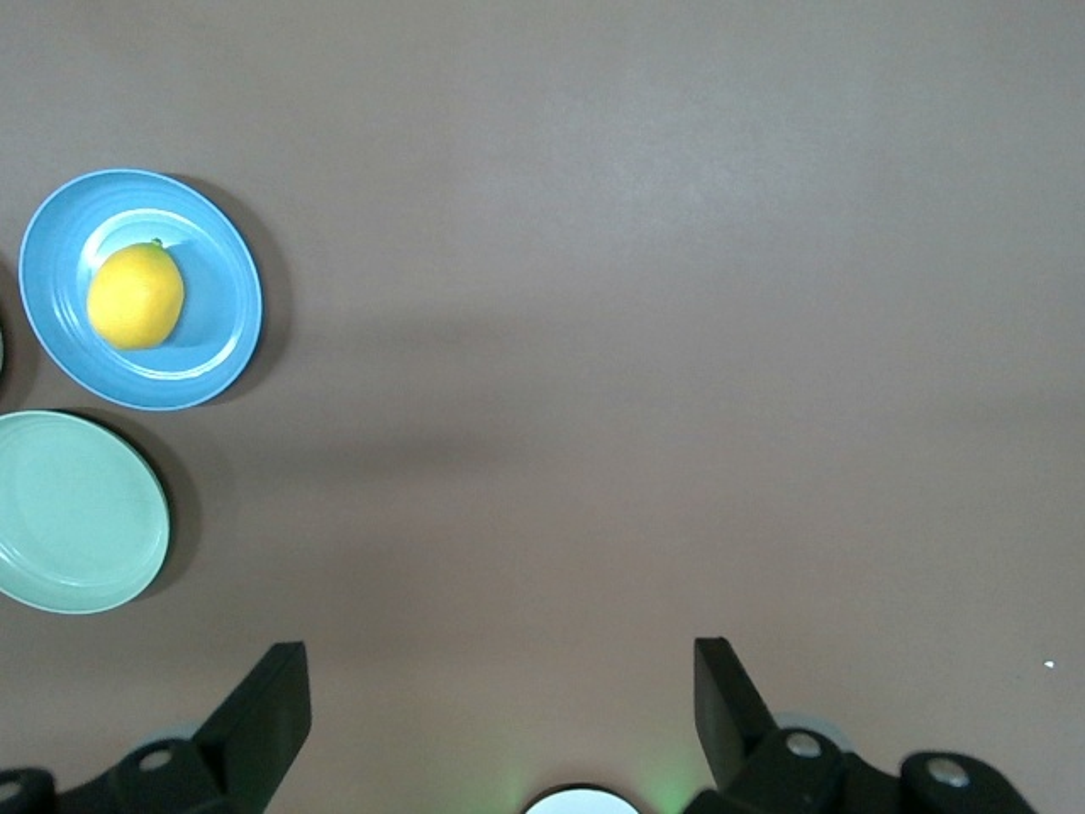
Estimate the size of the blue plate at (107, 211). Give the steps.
Actual span ≈ 20.1 cm
Opposite edges: (49, 197), (232, 381)
Span in pixels = √((232 − 49)² + (381 − 197)²) = 260 px
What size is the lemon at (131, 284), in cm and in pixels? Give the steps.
Actual span ≈ 7.7 cm
Opposite edges: (123, 248), (147, 347)
Span in pixels = √((147 − 123)² + (347 − 248)²) = 102 px
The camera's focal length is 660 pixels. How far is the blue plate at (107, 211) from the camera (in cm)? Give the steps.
Depth = focal length × actual span / span in pixels = 660 × 20.1 / 260 = 51.0 cm
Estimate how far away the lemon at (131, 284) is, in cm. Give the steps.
Depth = focal length × actual span / span in pixels = 660 × 7.7 / 102 = 49.8 cm
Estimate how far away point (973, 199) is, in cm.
53.6
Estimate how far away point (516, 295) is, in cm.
56.1
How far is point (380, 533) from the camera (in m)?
0.61
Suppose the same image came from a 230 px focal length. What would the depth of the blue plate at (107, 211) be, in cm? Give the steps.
Depth = focal length × actual span / span in pixels = 230 × 20.1 / 260 = 17.8 cm
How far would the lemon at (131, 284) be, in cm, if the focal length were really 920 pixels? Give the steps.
Depth = focal length × actual span / span in pixels = 920 × 7.7 / 102 = 69.5 cm
